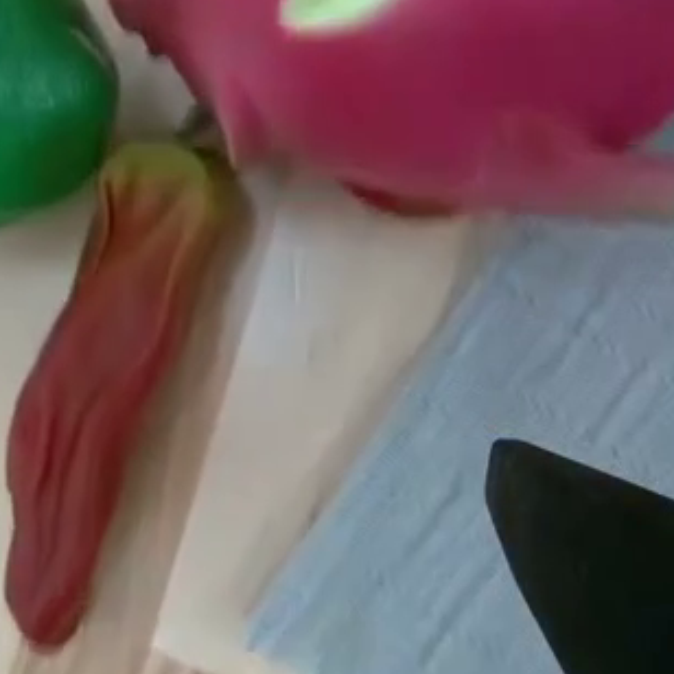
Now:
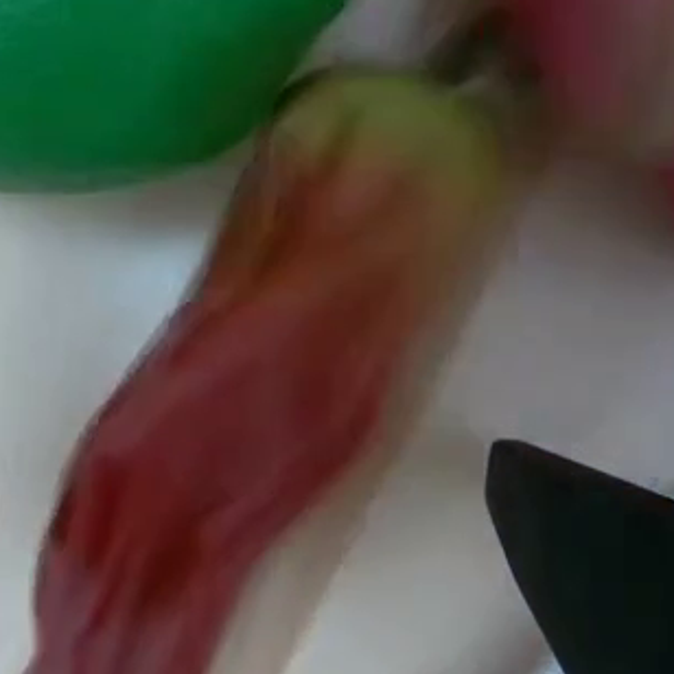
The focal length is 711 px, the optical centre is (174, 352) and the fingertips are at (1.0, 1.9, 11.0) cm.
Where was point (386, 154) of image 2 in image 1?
[157, 182]
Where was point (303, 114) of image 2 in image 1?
[109, 168]
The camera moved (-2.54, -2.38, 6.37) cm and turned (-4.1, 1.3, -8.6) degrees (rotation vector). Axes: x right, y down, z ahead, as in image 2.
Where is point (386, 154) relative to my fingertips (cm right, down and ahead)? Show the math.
Match in image 1: (157, 182)
Lens distortion: small
Without the rotation = (157, 182) rotated by (4.1, -1.3, 8.6) degrees = (170, 125)
Disparity in x = 170 - 386 = -216 px
Pixels from centre = 170 - 174 = -4 px
Depth = (focal length · move right - pixels from centre · move ahead) / disparity = (711 · (-2.54) - (-4) · 6.37) / (-216) = (-1805.94 - (-25.48)) / (-216) = -1780.46 / (-216) = 8.2 cm
Right of the camera = (x - centre x) · depth / focal length = (386 - 174) · 8.2 / 711 = 2.4 cm
Down from the camera = (y - centre y) · depth / focal length = (154 - 352) · 8.2 / 711 = -2.3 cm
Offset = (right, down, depth) - fingertips = (2.4, -2.3, 8.2) - (1.0, 1.9, 11.0) = (1.4, -4.2, -2.8) cm
Would closing now pinch that exact spot? no
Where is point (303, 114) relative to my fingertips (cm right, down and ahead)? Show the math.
Match in image 1: (109, 168)
Lens distortion: small
Without the rotation = (109, 168) rotated by (4.1, -1.3, 8.6) degrees = (124, 103)
Disparity in x = 124 - 303 = -179 px
Pixels from centre = 124 - 174 = -50 px
Depth = (focal length · move right - pixels from centre · move ahead) / disparity = (711 · (-2.54) - (-50) · 6.37) / (-179) = (-1805.94 - (-318.5)) / (-179) = -1487.44 / (-179) = 8.3 cm
Right of the camera = (x - centre x) · depth / focal length = (303 - 174) · 8.3 / 711 = 1.5 cm
Down from the camera = (y - centre y) · depth / focal length = (114 - 352) · 8.3 / 711 = -2.8 cm
Offset = (right, down, depth) - fingertips = (1.5, -2.8, 8.3) - (1.0, 1.9, 11.0) = (0.5, -4.7, -2.7) cm
Would closing now pinch that exact spot? no
